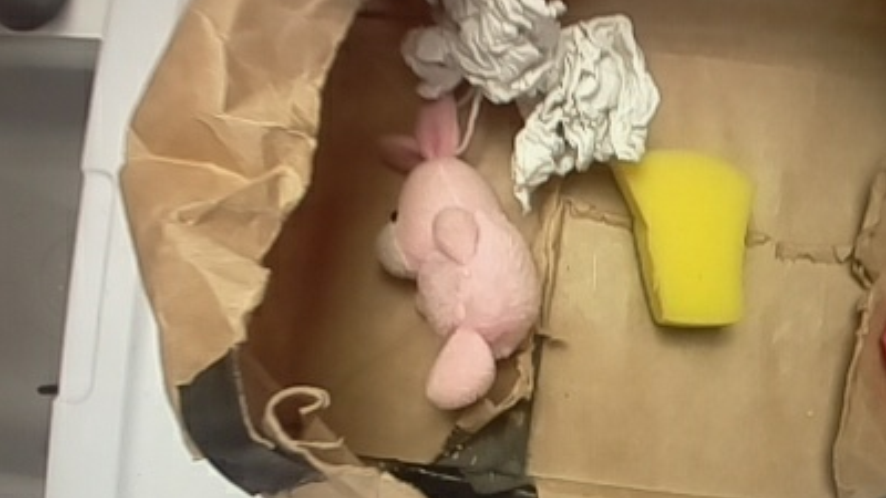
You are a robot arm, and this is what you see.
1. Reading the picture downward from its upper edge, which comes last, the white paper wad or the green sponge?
the green sponge
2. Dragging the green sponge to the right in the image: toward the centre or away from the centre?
away from the centre
